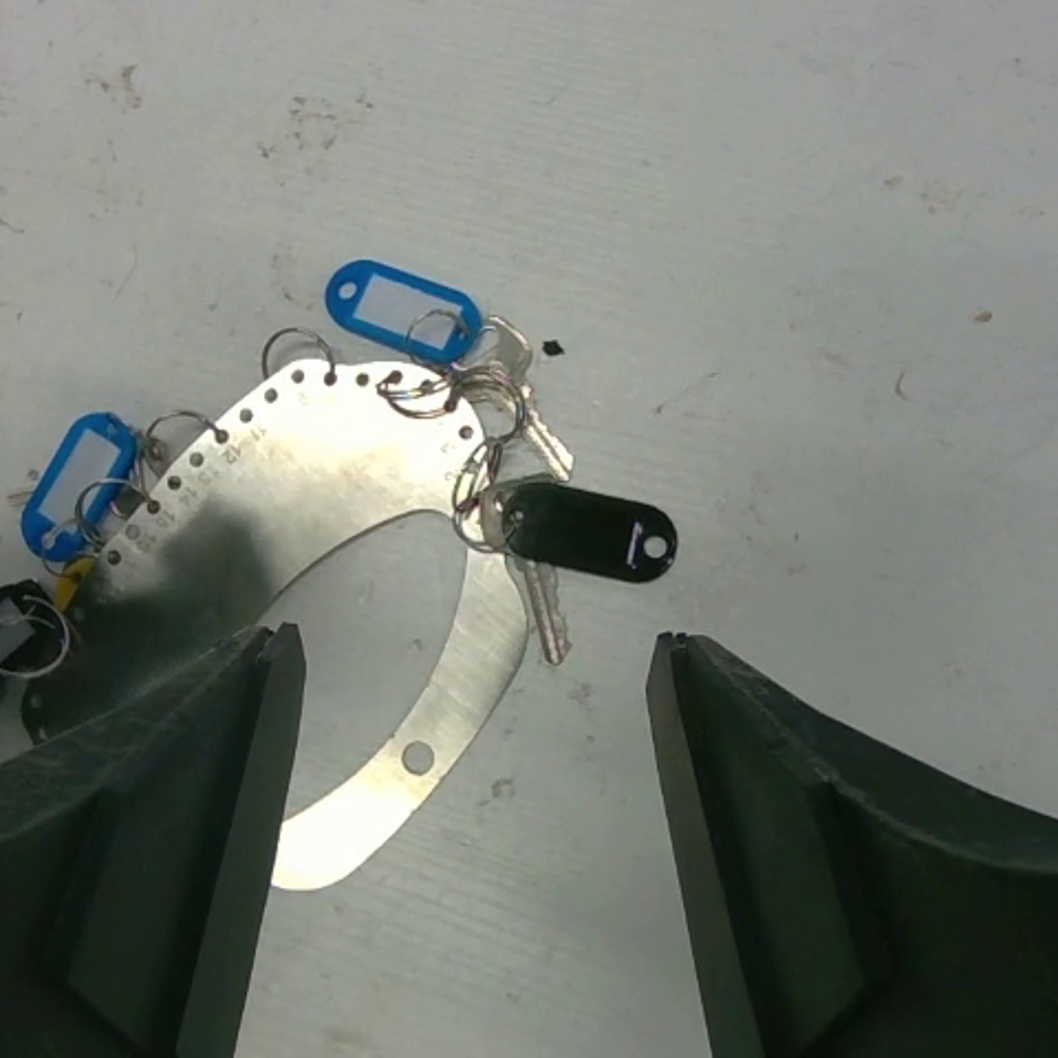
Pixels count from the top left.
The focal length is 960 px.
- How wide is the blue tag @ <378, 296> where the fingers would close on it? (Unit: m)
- Approximately 0.022 m.
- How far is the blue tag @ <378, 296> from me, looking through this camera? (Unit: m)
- Approximately 0.286 m.
